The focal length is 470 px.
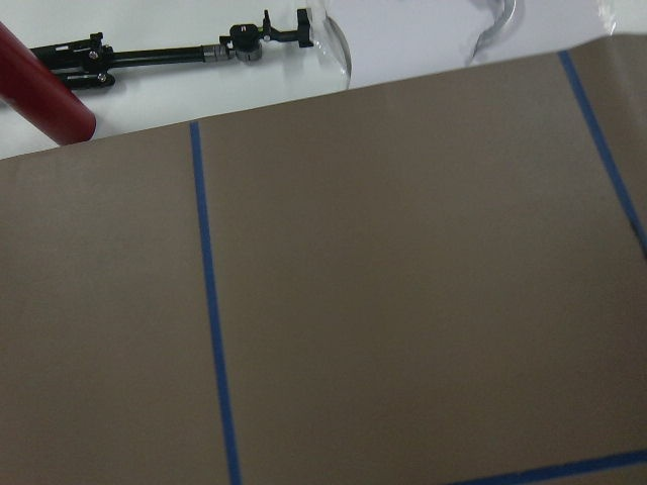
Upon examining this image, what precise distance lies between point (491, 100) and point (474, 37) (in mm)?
182

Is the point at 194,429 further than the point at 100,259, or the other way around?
the point at 100,259

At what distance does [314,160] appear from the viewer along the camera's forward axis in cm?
48.5

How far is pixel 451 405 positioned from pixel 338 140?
27.7 centimetres

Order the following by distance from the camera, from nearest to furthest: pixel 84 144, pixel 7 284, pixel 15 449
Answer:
pixel 15 449 < pixel 7 284 < pixel 84 144

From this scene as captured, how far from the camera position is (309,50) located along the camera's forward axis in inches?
25.17

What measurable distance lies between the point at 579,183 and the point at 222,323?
36.5 cm

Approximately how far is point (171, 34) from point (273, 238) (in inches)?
15.30

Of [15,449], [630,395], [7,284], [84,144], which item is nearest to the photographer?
[630,395]

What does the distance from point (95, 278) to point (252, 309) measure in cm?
16.5

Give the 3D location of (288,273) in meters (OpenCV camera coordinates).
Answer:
(-0.034, 0.027, 0.452)

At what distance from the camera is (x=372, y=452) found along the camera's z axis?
0.399 meters

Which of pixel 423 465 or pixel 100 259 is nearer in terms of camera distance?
pixel 423 465

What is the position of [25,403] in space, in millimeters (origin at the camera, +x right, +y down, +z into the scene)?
(-281, 149, 441)

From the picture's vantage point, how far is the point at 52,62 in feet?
2.066

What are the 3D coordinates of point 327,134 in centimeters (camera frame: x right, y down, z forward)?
(0.3, -11.6, 49.2)

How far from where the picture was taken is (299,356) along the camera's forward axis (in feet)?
1.405

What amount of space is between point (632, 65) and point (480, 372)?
0.354 metres

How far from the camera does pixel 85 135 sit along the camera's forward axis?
624mm

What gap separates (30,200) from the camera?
0.504m

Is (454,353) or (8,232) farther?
(8,232)

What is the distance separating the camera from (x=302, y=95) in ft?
2.036

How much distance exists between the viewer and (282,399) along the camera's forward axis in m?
0.418
